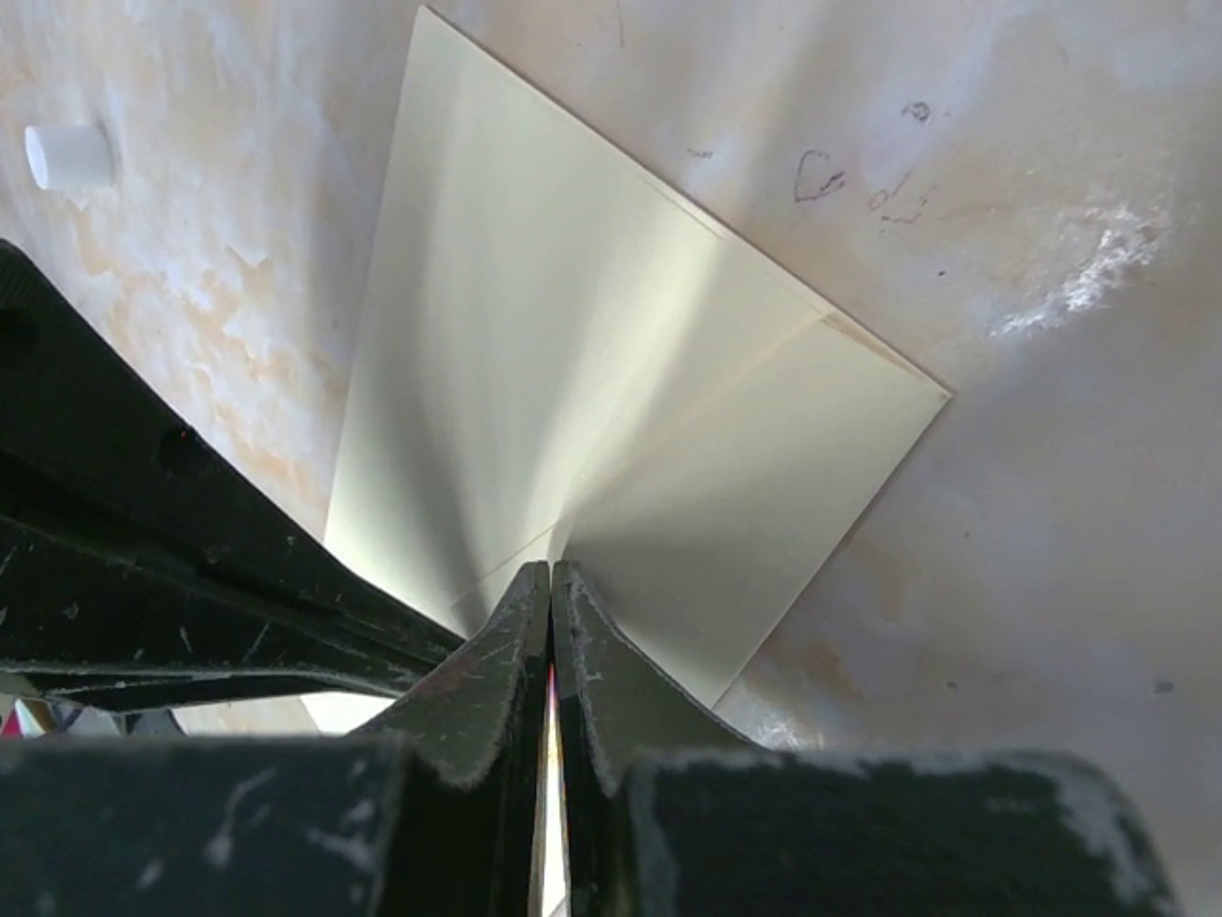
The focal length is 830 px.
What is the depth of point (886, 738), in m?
0.113
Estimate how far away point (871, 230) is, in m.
0.095
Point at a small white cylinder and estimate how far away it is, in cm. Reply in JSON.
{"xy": [69, 151], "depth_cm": 26.7}
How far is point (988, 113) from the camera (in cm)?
8.3
